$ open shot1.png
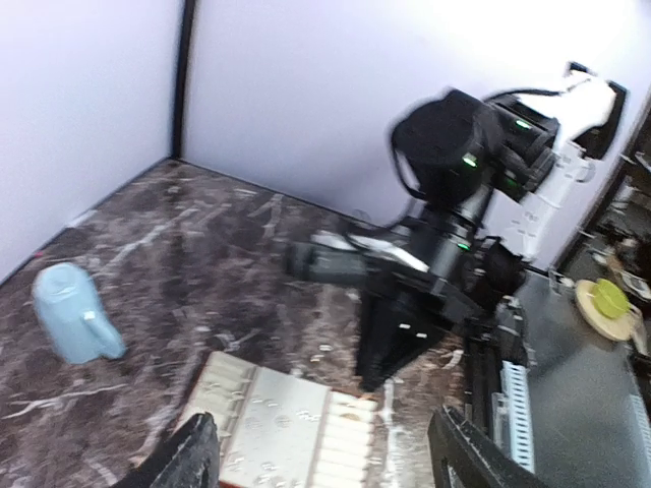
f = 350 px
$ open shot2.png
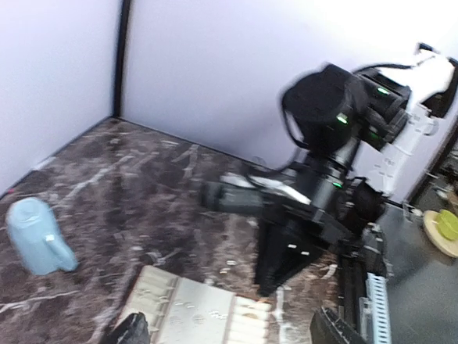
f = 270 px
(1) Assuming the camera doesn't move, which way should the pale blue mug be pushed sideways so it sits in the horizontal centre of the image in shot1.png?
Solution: Right
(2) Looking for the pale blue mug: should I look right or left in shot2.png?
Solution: Left
